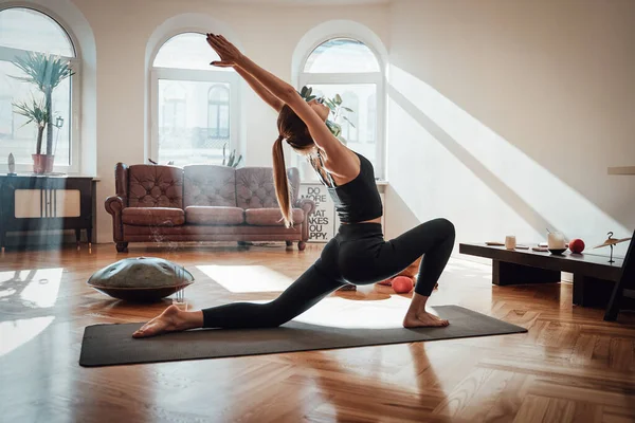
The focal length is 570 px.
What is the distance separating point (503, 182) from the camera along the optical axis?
4992 mm

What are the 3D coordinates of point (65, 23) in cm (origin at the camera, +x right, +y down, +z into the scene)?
(-303, -226, 684)

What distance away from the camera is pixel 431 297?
3.42 metres

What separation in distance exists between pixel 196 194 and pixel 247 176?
634mm

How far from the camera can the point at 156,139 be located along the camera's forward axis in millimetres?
7332

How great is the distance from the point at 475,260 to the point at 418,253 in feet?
11.4

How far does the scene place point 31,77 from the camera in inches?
257

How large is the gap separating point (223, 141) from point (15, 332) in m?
5.42

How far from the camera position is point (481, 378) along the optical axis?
5.98 feet

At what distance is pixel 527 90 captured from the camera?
468 cm

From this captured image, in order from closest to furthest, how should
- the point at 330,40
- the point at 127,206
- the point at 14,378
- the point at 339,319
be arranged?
the point at 14,378, the point at 339,319, the point at 127,206, the point at 330,40

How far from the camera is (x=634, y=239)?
2.70 metres

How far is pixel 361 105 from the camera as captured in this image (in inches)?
298

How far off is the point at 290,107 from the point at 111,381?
1.05 meters

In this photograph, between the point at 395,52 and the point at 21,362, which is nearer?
the point at 21,362

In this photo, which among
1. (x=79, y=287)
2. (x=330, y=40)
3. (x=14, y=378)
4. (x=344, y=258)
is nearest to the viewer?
(x=14, y=378)

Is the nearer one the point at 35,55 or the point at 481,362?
the point at 481,362

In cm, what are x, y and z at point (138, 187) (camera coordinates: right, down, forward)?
(-199, -26, 633)

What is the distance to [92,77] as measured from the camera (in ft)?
22.5

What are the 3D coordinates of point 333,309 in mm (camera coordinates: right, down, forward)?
(86, 516, 3002)

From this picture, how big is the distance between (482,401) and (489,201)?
3802 millimetres

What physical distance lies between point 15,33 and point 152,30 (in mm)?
1536

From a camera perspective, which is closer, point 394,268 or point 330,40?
point 394,268
